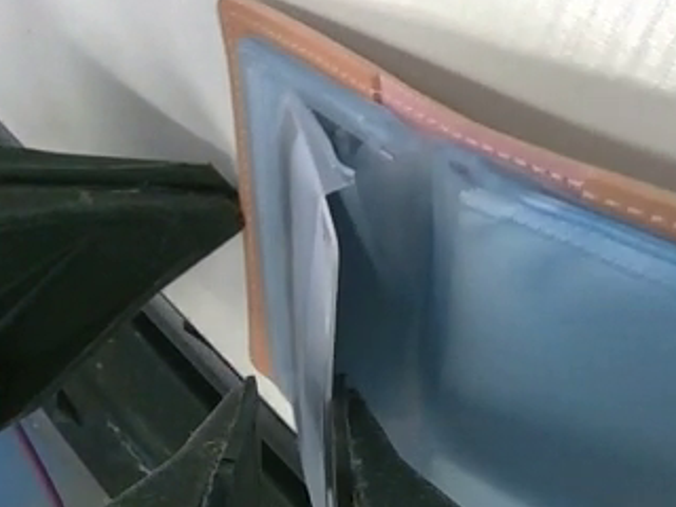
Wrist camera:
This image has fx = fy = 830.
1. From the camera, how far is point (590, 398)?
Roughly 135 millimetres.
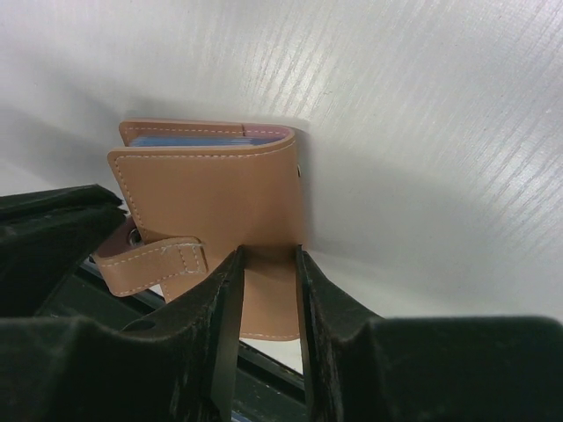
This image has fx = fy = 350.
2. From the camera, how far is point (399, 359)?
Roughly 32 millimetres.
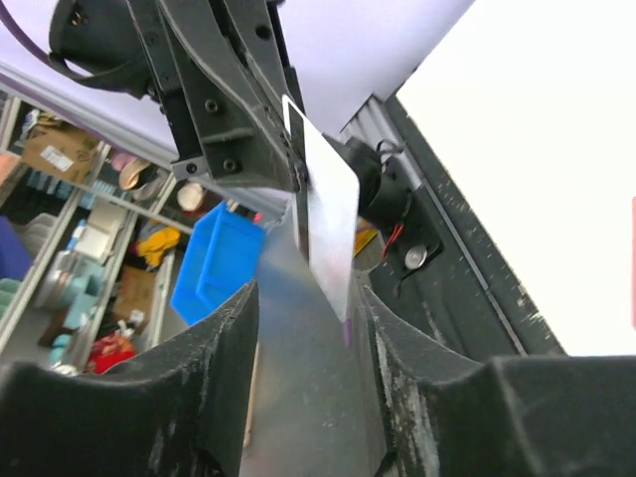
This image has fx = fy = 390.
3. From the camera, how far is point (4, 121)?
Roughly 2011 millimetres.
